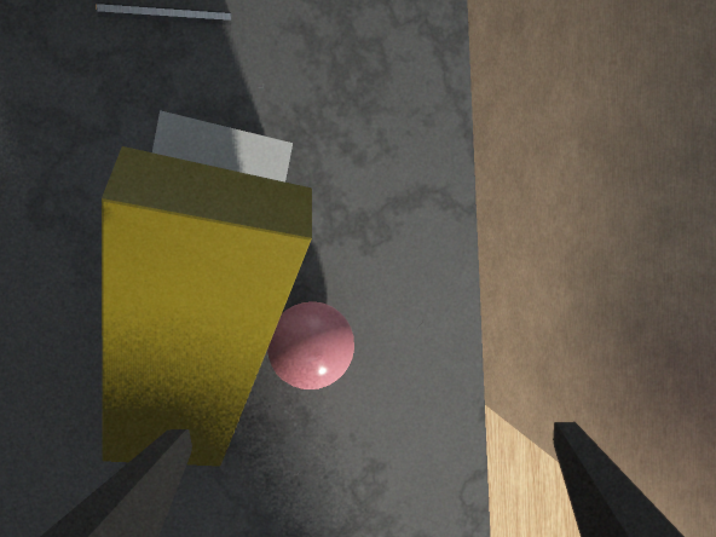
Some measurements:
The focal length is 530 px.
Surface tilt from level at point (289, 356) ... 39 degrees
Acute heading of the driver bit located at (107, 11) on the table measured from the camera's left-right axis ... 2 degrees
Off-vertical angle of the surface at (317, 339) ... 67 degrees
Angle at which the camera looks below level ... 73 degrees
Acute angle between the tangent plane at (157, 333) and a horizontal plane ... 43 degrees
